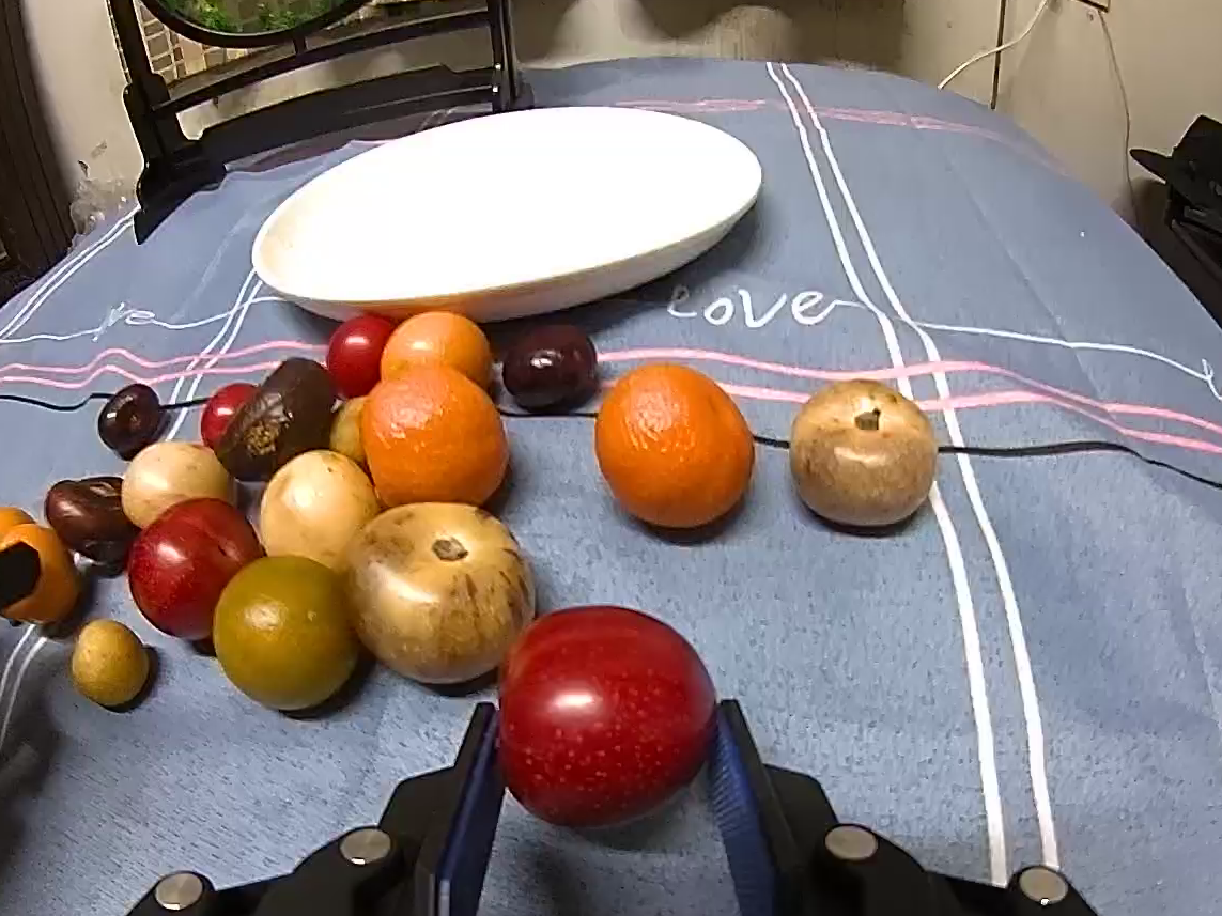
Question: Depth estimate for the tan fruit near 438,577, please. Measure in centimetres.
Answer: 13.8

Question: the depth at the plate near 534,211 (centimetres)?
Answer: 30.7

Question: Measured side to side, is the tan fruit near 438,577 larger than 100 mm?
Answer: No.

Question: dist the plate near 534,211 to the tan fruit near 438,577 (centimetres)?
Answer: 24.9

